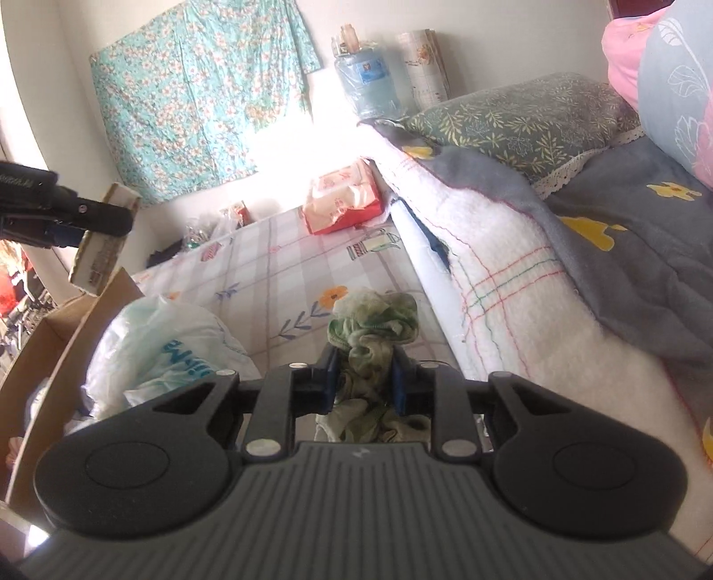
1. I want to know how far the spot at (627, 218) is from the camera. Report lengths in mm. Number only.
250
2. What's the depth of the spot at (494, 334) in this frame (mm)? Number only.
187
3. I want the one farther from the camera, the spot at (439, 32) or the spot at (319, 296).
spot at (439, 32)
